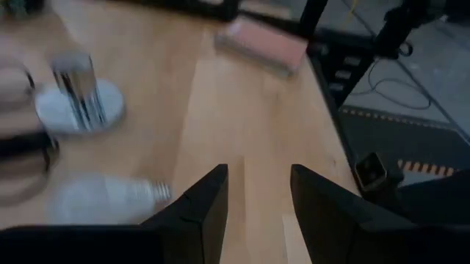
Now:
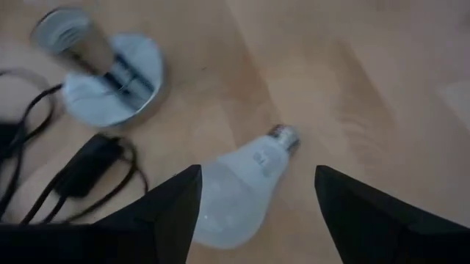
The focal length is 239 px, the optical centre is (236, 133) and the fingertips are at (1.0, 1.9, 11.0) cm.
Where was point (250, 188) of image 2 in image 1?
[108, 202]
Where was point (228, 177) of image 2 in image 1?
[101, 191]
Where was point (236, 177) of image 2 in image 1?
[106, 194]
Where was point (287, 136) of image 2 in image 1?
[163, 190]
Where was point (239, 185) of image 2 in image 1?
[105, 199]
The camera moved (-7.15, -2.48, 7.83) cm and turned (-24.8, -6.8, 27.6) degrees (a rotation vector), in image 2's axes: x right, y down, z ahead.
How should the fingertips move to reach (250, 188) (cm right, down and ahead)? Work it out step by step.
In image 1: (108, 202)
Lens distortion: small
With the camera's turn undone = (108, 202) rotated by (24.8, 6.8, -27.6) degrees = (167, 139)
Shift in x = 167 - 250 = -83 px
Pixels from centre = 167 - 236 = -69 px
Depth = (focal length × move right - pixels from centre × move ahead) / shift = (239 × (-7.15) - (-69) × 7.83) / (-83) = (-1708.85 - (-540.27)) / (-83) = -1168.58 / (-83) = 14.1 cm
Right of the camera = (x - centre x) × depth / focal length = (250 - 236) × 14.1 / 239 = 0.8 cm
Down from the camera = (y - centre y) × depth / focal length = (188 - 133) × 14.1 / 239 = 3.2 cm
From the fingertips = (right, down, depth) - fingertips = (0.8, 3.2, 14.1) - (1.0, 1.9, 11.0) = (-0.2, 1.3, 3.1) cm
Between the fingers? no
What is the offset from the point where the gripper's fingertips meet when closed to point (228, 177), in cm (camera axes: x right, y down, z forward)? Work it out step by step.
In image 1: (101, 191)
Lens distortion: small
With the camera's turn undone = (101, 191) rotated by (24.8, 6.8, -27.6) degrees = (156, 134)
Shift in x = 156 - 228 = -72 px
Pixels from centre = 156 - 236 = -80 px
Depth = (focal length × move right - pixels from centre × move ahead) / shift = (239 × (-7.15) - (-80) × 7.83) / (-72) = (-1708.85 - (-626.4)) / (-72) = -1082.45 / (-72) = 15.0 cm
Right of the camera = (x - centre x) × depth / focal length = (228 - 236) × 15.0 / 239 = -0.5 cm
Down from the camera = (y - centre y) × depth / focal length = (177 - 133) × 15.0 / 239 = 2.8 cm
From the fingertips = (right, down, depth) - fingertips = (-0.5, 2.8, 15.0) - (1.0, 1.9, 11.0) = (-1.5, 0.9, 4.0) cm
Between the fingers? no
